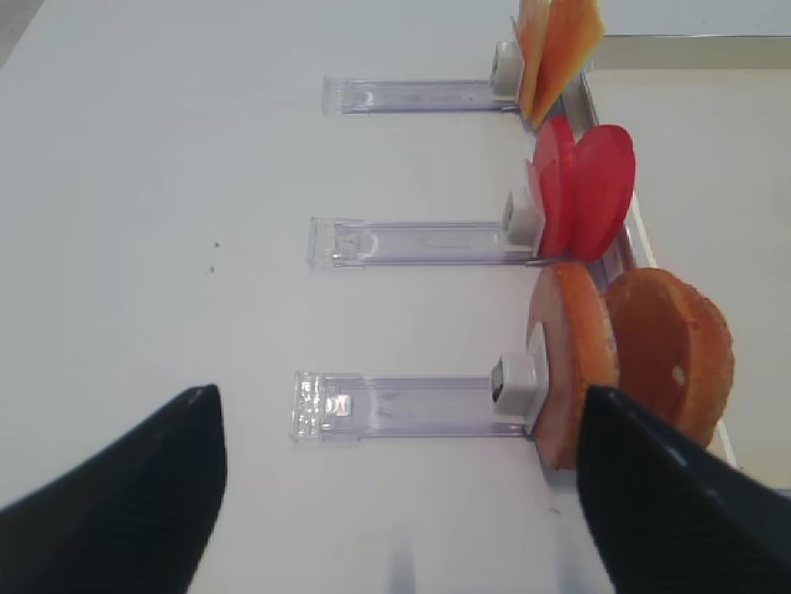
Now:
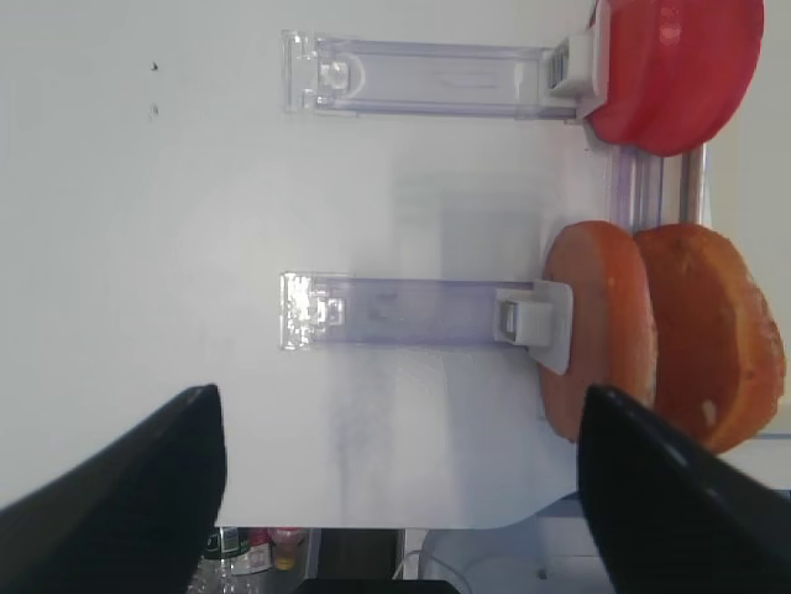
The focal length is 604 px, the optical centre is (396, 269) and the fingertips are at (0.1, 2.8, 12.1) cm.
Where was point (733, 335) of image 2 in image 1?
[673, 304]
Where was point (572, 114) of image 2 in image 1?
[530, 256]
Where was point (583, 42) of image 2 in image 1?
[520, 189]
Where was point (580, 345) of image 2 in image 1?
[556, 367]
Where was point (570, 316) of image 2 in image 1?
[544, 346]
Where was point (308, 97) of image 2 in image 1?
[327, 254]
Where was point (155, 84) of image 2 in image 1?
[214, 254]
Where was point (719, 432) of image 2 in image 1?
[691, 386]
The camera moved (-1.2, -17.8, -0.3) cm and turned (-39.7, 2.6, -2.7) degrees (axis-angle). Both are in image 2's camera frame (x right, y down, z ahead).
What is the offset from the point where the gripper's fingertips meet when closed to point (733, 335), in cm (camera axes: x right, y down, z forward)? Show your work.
In image 1: (673, 304)
Lens distortion: small
Corrected for the turn = (673, 304) rotated by (39.7, -2.6, 2.7) degrees = (707, -153)
Disparity in y = -153 - 335 = -488 px
Pixels from centre = -153 - 269 = -422 px
Depth = (focal length · move down - pixels from centre · move ahead) / disparity = (604 · (-17.8) - (-422) · (-0.3)) / (-488) = (-10751.2 - 126.6) / (-488) = -10877.8 / (-488) = 22.3 cm
Right of the camera = (x - centre x) · depth / focal length = (733 - 396) · 22.3 / 604 = 12.4 cm
Down from the camera = (y - centre y) · depth / focal length = (335 - 269) · 22.3 / 604 = 2.4 cm
Offset = (right, down, depth) - fingertips = (12.4, 2.4, 22.3) - (0.1, 2.8, 12.1) = (12.3, -0.4, 10.2) cm
Between the fingers? no
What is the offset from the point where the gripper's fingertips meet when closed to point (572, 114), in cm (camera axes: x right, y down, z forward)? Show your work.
In image 1: (530, 256)
Lens distortion: small
Corrected for the turn = (530, 256) rotated by (39.7, -2.6, 2.7) degrees = (551, -242)
Disparity in y = -242 - 114 = -356 px
Pixels from centre = -242 - 269 = -511 px
Depth = (focal length · move down - pixels from centre · move ahead) / disparity = (604 · (-17.8) - (-511) · (-0.3)) / (-356) = (-10751.2 - 153.3) / (-356) = -10904.5 / (-356) = 30.6 cm
Right of the camera = (x - centre x) · depth / focal length = (572 - 396) · 30.6 / 604 = 8.9 cm
Down from the camera = (y - centre y) · depth / focal length = (114 - 269) · 30.6 / 604 = -7.9 cm
Offset = (right, down, depth) - fingertips = (8.9, -7.9, 30.6) - (0.1, 2.8, 12.1) = (8.8, -10.7, 18.5) cm
Between the fingers? no
